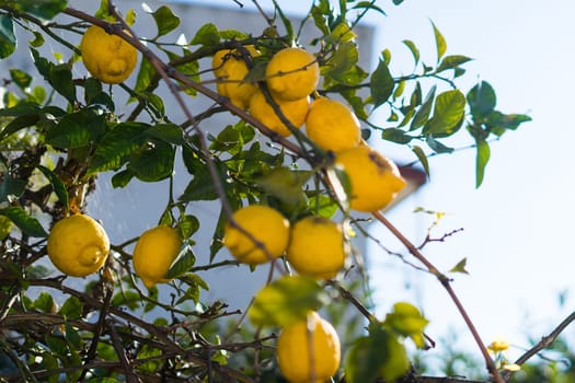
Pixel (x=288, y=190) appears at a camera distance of 143.8 centimetres.
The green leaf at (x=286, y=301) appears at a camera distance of 126.9 centimetres.
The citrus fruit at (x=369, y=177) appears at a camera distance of 146.1 centimetres.
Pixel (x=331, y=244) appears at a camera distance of 143.1 centimetres.
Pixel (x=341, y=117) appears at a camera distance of 160.8 centimetres.
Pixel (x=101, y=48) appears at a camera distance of 188.1 centimetres.
